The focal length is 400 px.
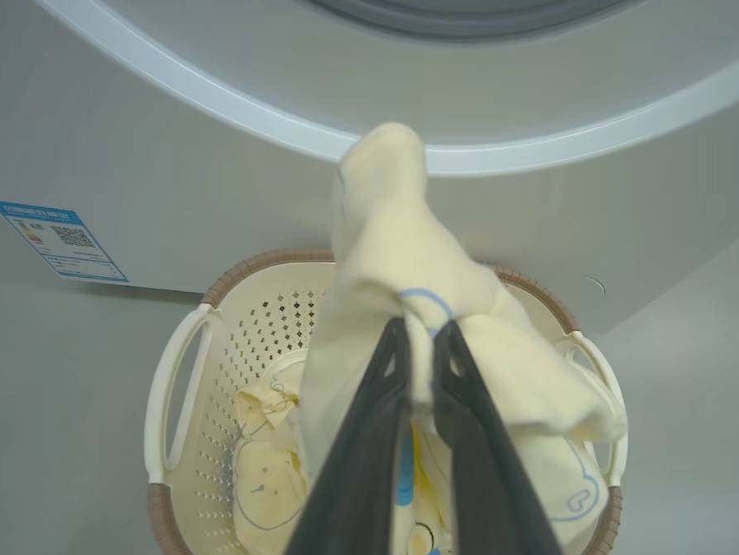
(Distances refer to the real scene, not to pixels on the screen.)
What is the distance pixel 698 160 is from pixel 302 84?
0.813 feet

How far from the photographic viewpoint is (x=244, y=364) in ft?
1.18

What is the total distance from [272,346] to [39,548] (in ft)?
0.74

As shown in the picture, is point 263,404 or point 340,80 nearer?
point 340,80

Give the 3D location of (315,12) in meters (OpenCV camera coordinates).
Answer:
(-0.026, -0.131, 0.201)

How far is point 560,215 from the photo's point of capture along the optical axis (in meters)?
0.28

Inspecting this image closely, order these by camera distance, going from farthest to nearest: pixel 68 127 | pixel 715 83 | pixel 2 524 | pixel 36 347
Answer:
pixel 36 347
pixel 2 524
pixel 68 127
pixel 715 83

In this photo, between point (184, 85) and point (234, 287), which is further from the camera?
point (234, 287)

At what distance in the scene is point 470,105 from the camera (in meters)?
0.24

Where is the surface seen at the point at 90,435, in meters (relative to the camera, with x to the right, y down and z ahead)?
(-0.238, 0.136, 0.375)

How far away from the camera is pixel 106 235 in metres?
0.35

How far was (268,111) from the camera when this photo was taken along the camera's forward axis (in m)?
0.25

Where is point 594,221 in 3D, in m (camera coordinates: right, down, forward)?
(0.168, -0.042, 0.283)

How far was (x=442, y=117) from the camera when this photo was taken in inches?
9.60

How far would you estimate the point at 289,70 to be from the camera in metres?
0.23

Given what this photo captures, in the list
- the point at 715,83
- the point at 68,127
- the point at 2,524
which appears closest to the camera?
the point at 715,83

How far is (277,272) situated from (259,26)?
0.568ft

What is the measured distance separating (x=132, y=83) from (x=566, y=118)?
0.807 feet

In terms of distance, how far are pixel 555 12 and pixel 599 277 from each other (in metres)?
0.24

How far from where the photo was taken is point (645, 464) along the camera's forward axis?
0.40 metres

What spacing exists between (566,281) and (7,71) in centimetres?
41.3

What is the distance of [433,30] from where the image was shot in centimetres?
20.2
